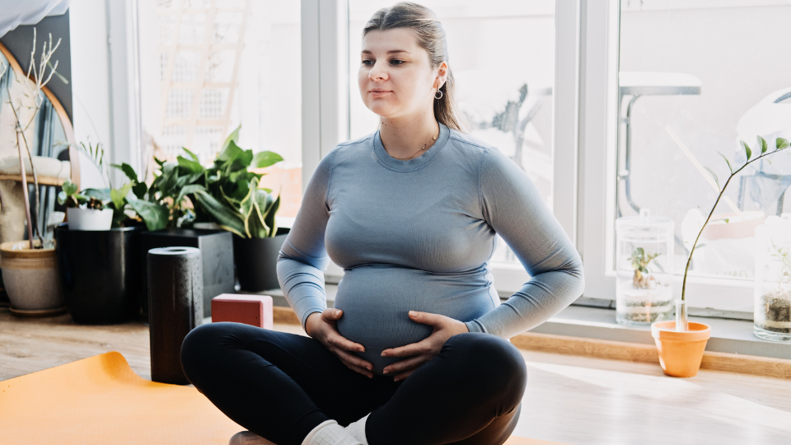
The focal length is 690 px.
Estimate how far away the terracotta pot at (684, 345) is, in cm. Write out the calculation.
Edge pixels: (651, 330), (710, 330)
Real size: about 16.6 cm
Size in pixels = 710 - 651 = 59 px
Distance = focal length * real size / size in pixels = 690 * 16.6 / 59 = 194.1 cm
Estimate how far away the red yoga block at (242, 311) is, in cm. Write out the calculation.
Edge pixels: (211, 308), (273, 312)
Real size: about 18.2 cm
Size in pixels = sqrt((273 - 211)^2 + (312 - 308)^2) = 62 px
Distance = focal length * real size / size in pixels = 690 * 18.2 / 62 = 202.5 cm
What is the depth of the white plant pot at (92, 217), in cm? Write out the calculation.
Edge pixels: (67, 217), (112, 218)
Real size: about 16.2 cm
Size in pixels = sqrt((112 - 67)^2 + (218 - 217)^2) = 45 px
Distance = focal length * real size / size in pixels = 690 * 16.2 / 45 = 248.4 cm
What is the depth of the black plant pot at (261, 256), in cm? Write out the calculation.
Edge pixels: (279, 227), (279, 288)
Real size: about 23.0 cm
Size in pixels = 288 - 227 = 61 px
Distance = focal length * real size / size in pixels = 690 * 23.0 / 61 = 260.2 cm
